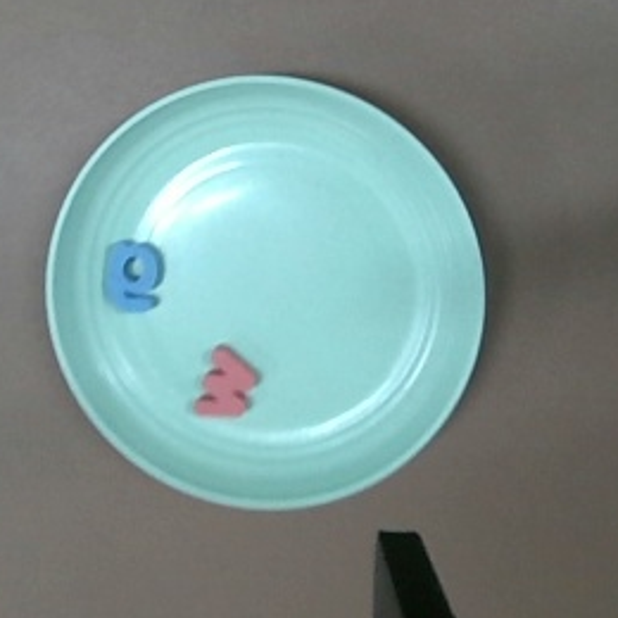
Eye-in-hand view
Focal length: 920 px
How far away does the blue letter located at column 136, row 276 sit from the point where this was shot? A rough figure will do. 45 cm
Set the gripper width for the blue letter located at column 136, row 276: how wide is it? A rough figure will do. 3 cm
